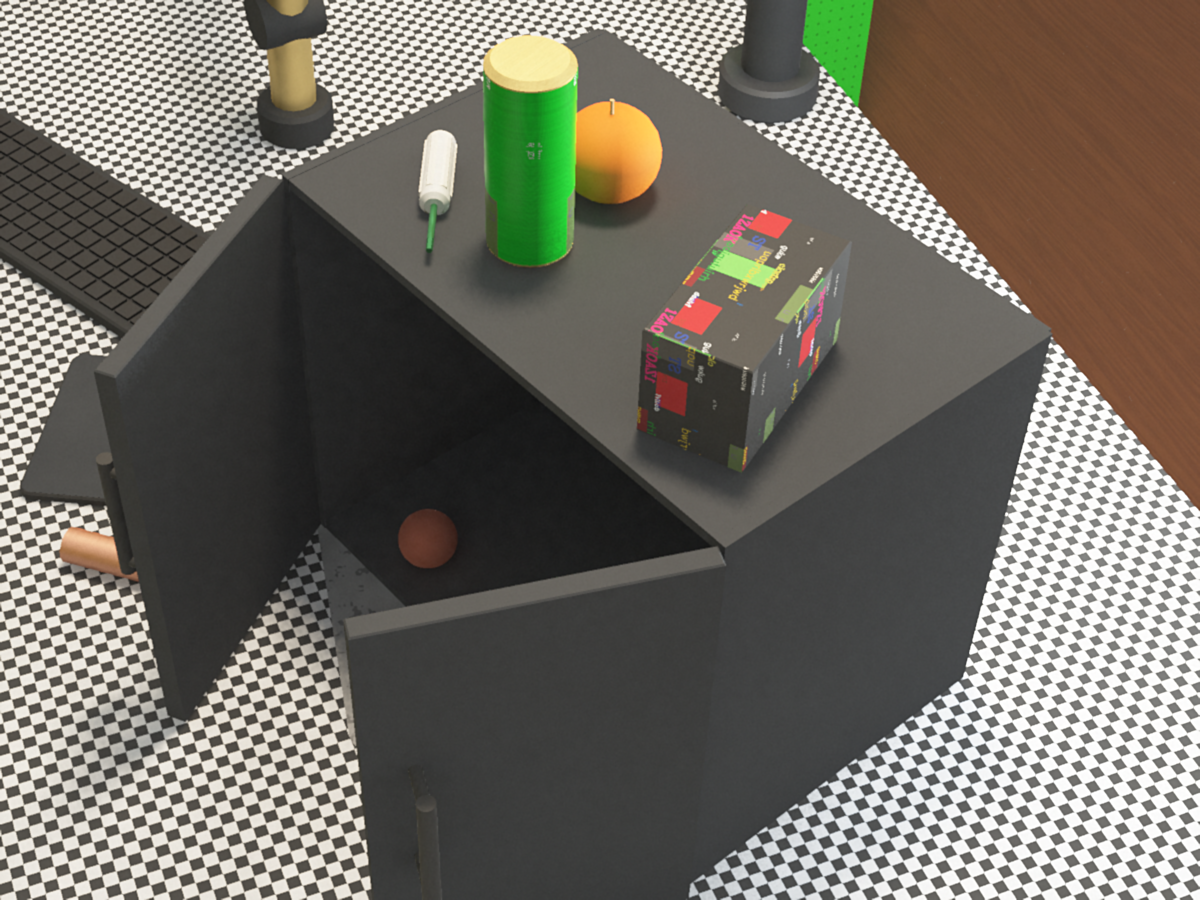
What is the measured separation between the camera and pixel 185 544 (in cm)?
124.7

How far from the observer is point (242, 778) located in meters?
1.30

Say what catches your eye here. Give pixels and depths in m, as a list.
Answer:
- screwdriver (437, 178): 1.202 m
- box (741, 336): 1.024 m

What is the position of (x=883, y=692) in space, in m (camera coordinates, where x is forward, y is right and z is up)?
(1.289, 0.187, -0.160)

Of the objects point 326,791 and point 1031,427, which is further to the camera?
point 1031,427

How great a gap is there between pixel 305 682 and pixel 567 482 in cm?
26.1

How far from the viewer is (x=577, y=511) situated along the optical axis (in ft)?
4.82

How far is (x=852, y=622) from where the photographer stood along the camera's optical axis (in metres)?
1.19

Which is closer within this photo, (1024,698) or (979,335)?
(979,335)

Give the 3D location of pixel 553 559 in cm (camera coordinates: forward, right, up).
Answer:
(143.4, -3.4, -8.0)

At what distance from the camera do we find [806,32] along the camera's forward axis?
289.0 centimetres

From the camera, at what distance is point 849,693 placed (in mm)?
1250

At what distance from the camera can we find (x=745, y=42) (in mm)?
1811

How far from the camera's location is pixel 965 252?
170.7cm

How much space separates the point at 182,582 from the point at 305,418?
16.8cm

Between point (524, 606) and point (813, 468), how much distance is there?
18.4cm

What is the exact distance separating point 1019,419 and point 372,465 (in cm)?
50.3

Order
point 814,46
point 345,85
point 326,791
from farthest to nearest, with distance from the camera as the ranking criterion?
1. point 814,46
2. point 345,85
3. point 326,791
